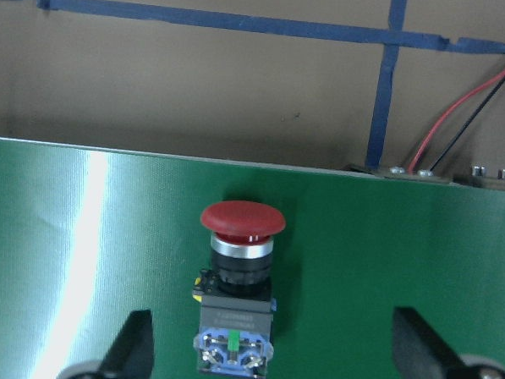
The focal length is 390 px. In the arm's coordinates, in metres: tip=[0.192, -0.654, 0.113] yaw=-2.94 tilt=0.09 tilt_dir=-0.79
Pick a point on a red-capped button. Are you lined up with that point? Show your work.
Red-capped button: pixel (234, 218)
Spot straight below the gripper: (269, 300)
Error right in the picture ≈ -0.015 m
Error up in the picture ≈ 0.038 m
Picture right, in the arm's axes = (cos(yaw), sin(yaw)) = (cos(-2.94), sin(-2.94)) = (-0.980, -0.200)
Picture up, in the arm's axes = (-sin(yaw), cos(yaw)) = (0.200, -0.980)
Move = error right · picture right + error up · picture up = -0.015 · (-0.980, -0.200) + 0.038 · (0.200, -0.980) = (0.022, -0.034) m
Target = tip + move = (0.192, -0.654) + (0.022, -0.034) = (0.214, -0.688) m
Distance to move = √(0.022² + (-0.034)²) = 0.040 m
Lined up (within 0.02 m)? 0.040 ≥ 0.02, so no
